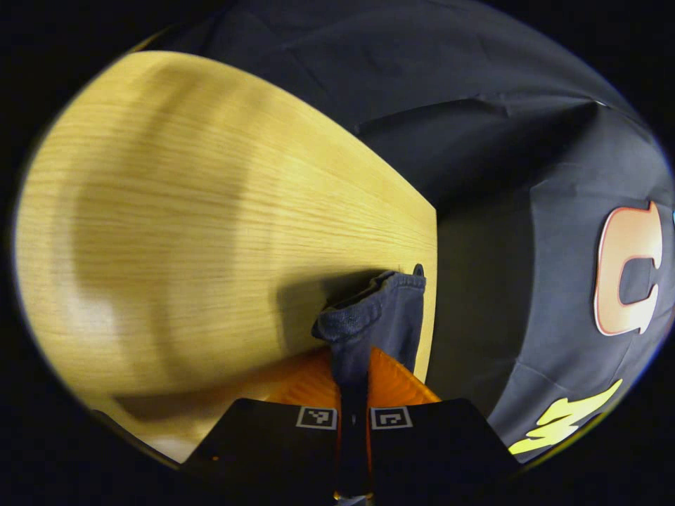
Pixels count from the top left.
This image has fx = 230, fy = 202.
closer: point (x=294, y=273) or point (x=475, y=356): Point (x=294, y=273)
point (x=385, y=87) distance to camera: 13.4 inches
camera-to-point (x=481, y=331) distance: 14.3 inches
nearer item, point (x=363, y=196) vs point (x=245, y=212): Point (x=245, y=212)
